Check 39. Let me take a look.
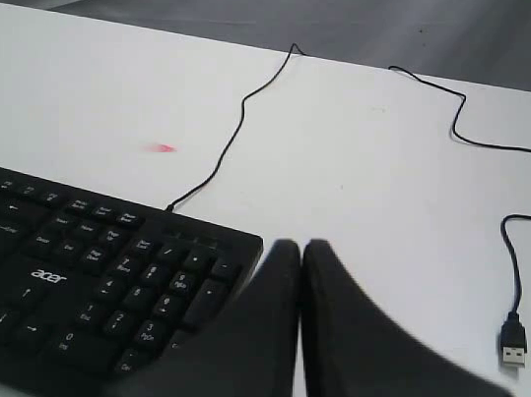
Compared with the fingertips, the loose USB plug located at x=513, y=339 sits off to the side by 14.0cm right.
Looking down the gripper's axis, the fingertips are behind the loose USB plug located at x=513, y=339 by 15.3cm.
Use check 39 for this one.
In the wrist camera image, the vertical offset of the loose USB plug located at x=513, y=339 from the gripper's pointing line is 14.3cm down.
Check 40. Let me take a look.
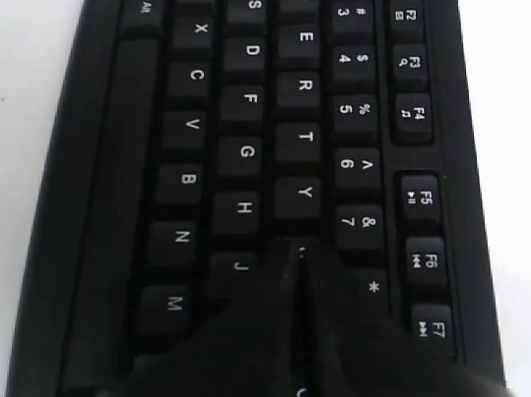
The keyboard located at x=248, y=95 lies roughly 7.5cm from the fingertips.
